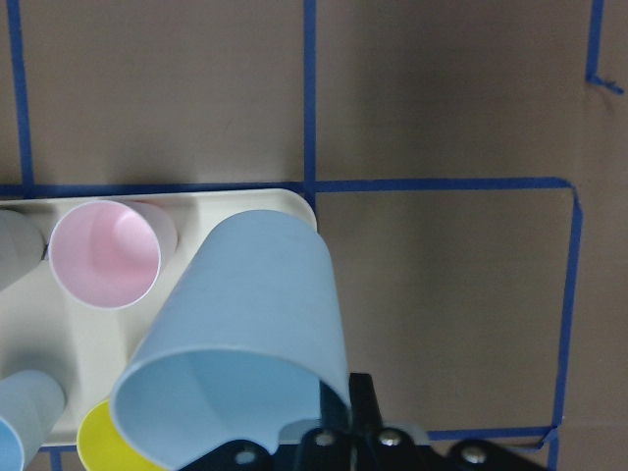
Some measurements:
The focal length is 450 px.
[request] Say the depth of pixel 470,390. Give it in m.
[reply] 0.440 meters
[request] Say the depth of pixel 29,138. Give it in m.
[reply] 0.374 meters
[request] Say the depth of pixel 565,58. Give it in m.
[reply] 0.407 meters
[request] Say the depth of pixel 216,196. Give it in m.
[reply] 0.393 meters
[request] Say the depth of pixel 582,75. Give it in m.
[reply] 0.411 meters
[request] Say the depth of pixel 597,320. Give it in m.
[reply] 0.445 meters
